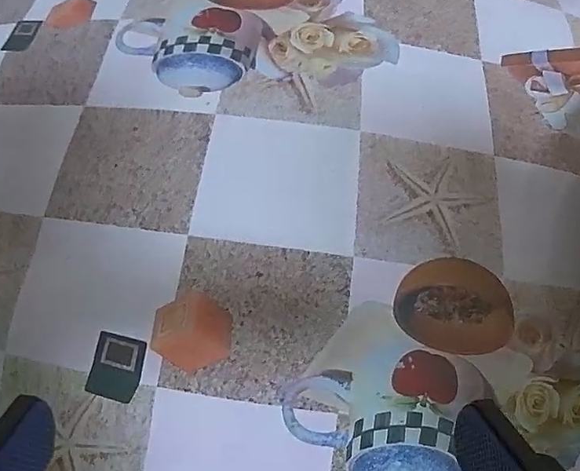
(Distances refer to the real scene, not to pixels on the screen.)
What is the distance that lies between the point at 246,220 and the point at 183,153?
0.141 ft

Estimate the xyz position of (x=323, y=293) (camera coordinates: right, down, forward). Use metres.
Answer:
(0.013, 0.022, 0.183)

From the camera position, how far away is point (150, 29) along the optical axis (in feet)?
0.766

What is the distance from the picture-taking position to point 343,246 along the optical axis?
191mm

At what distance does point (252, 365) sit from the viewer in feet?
0.558

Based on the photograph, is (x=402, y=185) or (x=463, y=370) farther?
(x=402, y=185)

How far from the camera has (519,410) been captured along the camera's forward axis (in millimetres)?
168

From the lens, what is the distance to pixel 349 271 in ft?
0.615

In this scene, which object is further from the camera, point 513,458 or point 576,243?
point 576,243

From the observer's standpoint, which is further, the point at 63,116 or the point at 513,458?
the point at 63,116

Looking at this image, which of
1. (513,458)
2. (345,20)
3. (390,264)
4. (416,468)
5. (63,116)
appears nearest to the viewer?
(513,458)

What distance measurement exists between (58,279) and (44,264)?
10mm

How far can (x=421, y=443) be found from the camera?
161mm

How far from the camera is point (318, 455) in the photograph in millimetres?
158

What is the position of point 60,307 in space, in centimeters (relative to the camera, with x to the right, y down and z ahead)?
(-9.1, 2.8, 17.5)

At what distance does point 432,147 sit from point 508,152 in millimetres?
40

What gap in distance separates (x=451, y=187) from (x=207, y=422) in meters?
0.141

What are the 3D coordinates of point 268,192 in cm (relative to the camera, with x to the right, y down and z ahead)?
(-0.9, -1.8, 19.9)

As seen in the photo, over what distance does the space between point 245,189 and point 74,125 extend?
90 millimetres

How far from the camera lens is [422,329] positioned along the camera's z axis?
0.179m

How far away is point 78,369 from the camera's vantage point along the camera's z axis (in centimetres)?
16.5

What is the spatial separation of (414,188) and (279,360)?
9.3 centimetres

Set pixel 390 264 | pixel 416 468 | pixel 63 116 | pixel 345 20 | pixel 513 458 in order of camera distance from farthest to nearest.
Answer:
pixel 345 20 > pixel 63 116 > pixel 390 264 > pixel 416 468 > pixel 513 458
